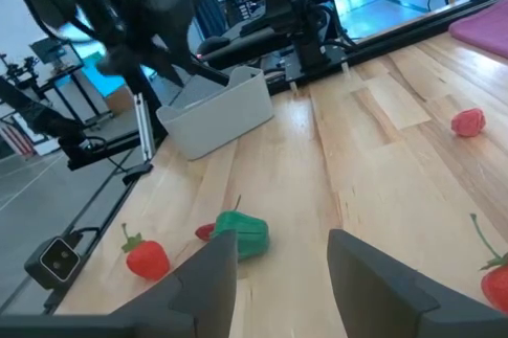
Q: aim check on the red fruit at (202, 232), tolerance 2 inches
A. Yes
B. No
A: B
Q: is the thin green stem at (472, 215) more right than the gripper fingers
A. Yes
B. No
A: A
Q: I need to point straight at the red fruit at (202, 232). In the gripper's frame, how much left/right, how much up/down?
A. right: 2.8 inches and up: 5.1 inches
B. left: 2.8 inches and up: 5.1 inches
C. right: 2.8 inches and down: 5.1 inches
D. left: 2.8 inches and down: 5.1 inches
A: D
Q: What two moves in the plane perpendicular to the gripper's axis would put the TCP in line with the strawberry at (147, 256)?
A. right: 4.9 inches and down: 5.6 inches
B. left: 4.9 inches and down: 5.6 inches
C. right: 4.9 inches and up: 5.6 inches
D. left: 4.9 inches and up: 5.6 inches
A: B
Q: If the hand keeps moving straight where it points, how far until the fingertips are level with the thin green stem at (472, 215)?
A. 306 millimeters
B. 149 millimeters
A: B
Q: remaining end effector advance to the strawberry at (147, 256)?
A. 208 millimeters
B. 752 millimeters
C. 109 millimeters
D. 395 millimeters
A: A
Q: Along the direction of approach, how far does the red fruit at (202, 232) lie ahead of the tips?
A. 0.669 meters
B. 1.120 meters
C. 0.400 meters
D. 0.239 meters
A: D
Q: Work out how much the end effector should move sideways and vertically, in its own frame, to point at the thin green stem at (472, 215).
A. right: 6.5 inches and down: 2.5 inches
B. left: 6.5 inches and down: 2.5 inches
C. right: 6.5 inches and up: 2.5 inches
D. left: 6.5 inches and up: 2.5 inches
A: A
